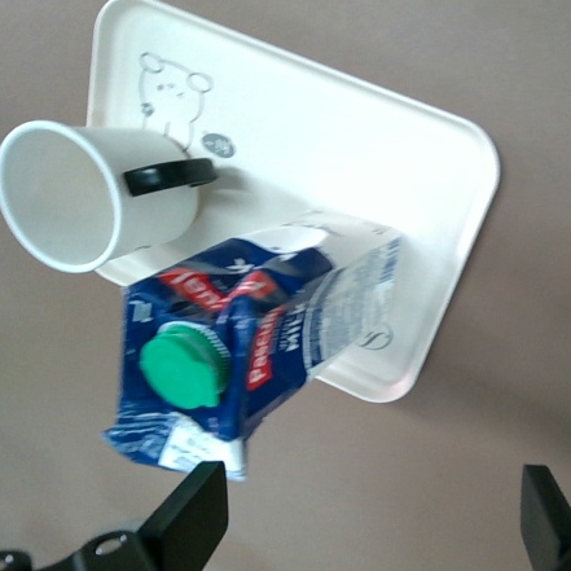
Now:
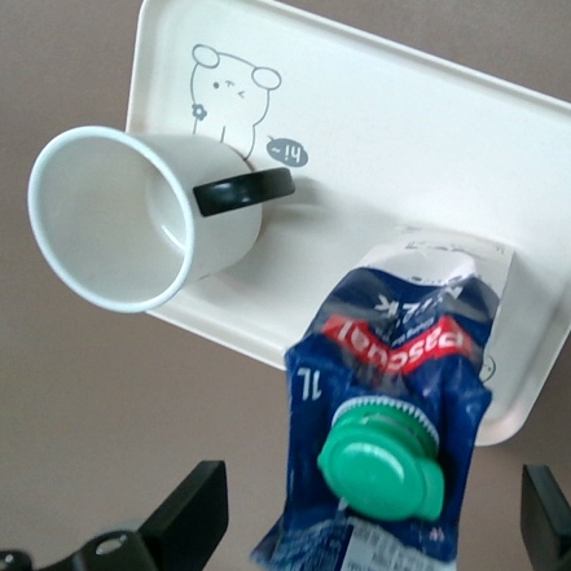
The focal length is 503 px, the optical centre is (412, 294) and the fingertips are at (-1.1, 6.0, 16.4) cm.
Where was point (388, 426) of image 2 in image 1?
[182, 340]
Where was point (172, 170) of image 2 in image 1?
[104, 157]
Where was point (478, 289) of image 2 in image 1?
[312, 256]
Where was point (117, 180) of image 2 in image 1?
[74, 164]
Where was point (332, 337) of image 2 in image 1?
[165, 281]
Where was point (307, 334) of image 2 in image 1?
[146, 278]
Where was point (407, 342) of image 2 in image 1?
[233, 289]
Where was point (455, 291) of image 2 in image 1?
[287, 256]
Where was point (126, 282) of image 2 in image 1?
[76, 249]
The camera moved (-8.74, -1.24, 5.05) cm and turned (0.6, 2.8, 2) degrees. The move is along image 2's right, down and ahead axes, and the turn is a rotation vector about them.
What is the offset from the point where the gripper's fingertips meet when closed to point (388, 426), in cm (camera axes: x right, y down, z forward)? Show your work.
Match in image 1: (182, 340)
Lens distortion: small
Corrected for the turn = (182, 340) rotated by (-0.6, -2.8, -2) degrees = (153, 355)
Shift in x = 153 - 388 = -235 px
Pixels from centre = 153 - 412 = -259 px
Depth = (focal length × move right - pixels from centre × move ahead) / shift = (503 × (-8.74) - (-259) × 5.05) / (-235) = (-4396.22 - (-1307.95)) / (-235) = -3088.27 / (-235) = 13.1 cm
Right of the camera = (x - centre x) × depth / focal length = (388 - 412) × 13.1 / 503 = -0.6 cm
Down from the camera = (y - centre y) × depth / focal length = (426 - 294) × 13.1 / 503 = 3.4 cm
Offset = (right, down, depth) - fingertips = (-0.6, 3.4, 13.1) - (-1.1, 6.0, 16.4) = (0.5, -2.6, -3.3) cm
Between the fingers? no
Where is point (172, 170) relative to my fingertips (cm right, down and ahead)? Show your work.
Match in image 1: (104, 157)
Lens distortion: small
Corrected for the turn = (104, 157) rotated by (-0.6, -2.8, -2) degrees = (65, 170)
Shift in x = 65 - 172 = -107 px
Pixels from centre = 65 - 412 = -347 px
Depth = (focal length × move right - pixels from centre × move ahead) / shift = (503 × (-8.74) - (-347) × 5.05) / (-107) = (-4396.22 - (-1752.35)) / (-107) = -2643.87 / (-107) = 24.7 cm
Right of the camera = (x - centre x) × depth / focal length = (172 - 412) × 24.7 / 503 = -11.8 cm
Down from the camera = (y - centre y) × depth / focal length = (170 - 294) × 24.7 / 503 = -6.1 cm
Offset = (right, down, depth) - fingertips = (-11.8, -6.1, 24.7) - (-1.1, 6.0, 16.4) = (-10.7, -12.1, 8.3) cm
Between the fingers? no
